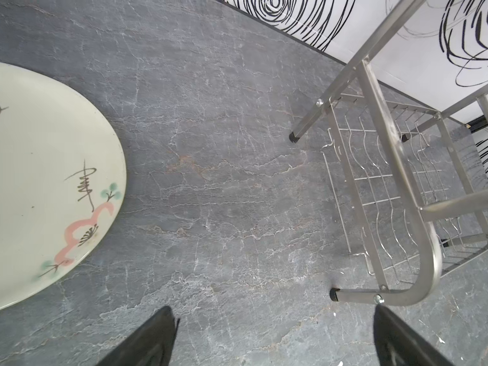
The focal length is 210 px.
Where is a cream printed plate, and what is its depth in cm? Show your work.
Pixel: (50, 166)
Edge pixels: (49, 77), (49, 284)
Apparent size = 284 - 77 = 207 px
Real size: about 17.8 cm
Depth = focal length * real size / apparent size = 210 * 17.8 / 207 = 18.1 cm
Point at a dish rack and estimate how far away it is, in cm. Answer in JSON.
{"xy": [407, 208], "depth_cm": 18.7}
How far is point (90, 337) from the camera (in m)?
0.18
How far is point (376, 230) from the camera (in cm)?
36.9
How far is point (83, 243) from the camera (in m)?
0.18
